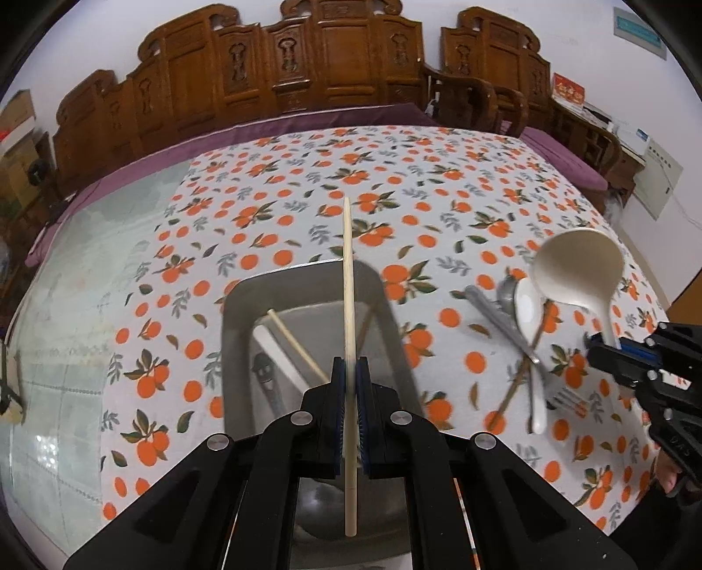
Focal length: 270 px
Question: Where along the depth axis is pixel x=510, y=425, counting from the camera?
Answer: It's about 0.179 metres away.

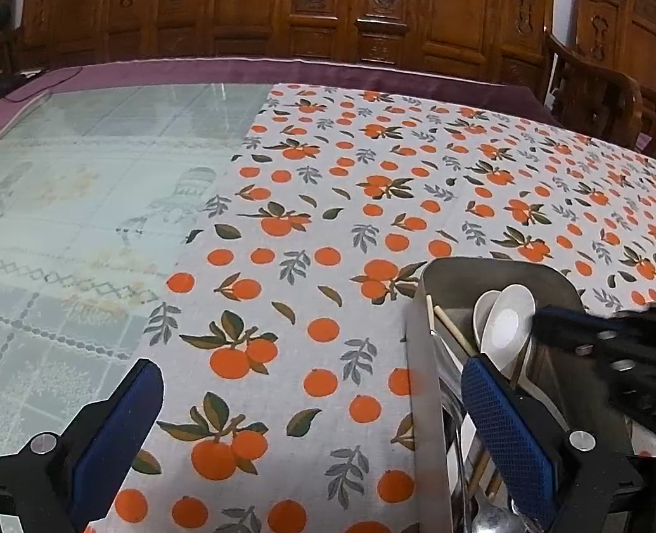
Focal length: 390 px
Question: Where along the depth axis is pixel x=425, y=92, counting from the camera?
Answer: It's about 0.981 metres away.

